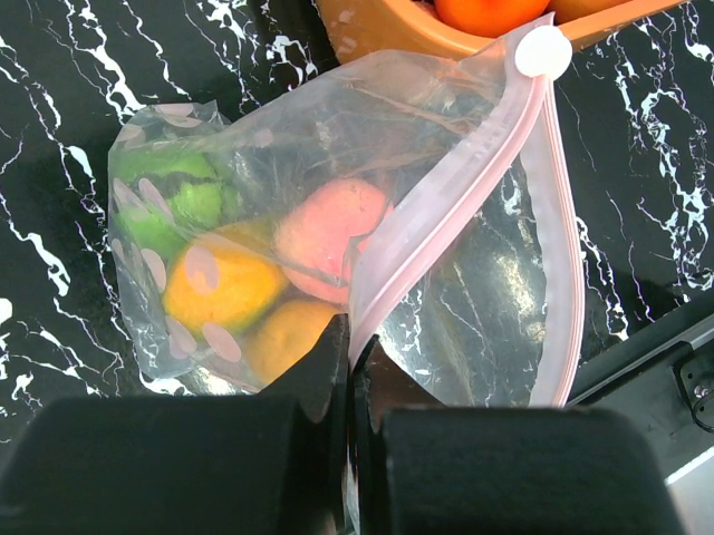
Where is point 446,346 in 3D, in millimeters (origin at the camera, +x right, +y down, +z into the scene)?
(82, 70, 406)

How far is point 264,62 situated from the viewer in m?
0.35

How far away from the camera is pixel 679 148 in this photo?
44.3cm

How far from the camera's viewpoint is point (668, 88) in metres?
0.44

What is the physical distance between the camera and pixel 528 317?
0.41 meters

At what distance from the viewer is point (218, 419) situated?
0.115ft

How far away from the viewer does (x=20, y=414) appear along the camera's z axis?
1.091 ft

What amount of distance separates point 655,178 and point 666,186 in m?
0.02

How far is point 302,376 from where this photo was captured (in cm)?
8.6

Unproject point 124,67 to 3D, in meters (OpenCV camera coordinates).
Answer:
(-0.182, -0.158, 0.334)

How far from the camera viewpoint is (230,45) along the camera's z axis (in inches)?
13.73

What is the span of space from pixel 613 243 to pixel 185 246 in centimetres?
39.8

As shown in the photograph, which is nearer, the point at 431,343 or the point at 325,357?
the point at 325,357

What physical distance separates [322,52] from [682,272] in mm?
423

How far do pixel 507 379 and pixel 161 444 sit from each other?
423mm

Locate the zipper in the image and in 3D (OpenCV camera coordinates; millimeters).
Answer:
(450,215), at (23, -14, 111)

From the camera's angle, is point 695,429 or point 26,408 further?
point 695,429

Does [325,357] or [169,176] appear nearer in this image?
[325,357]
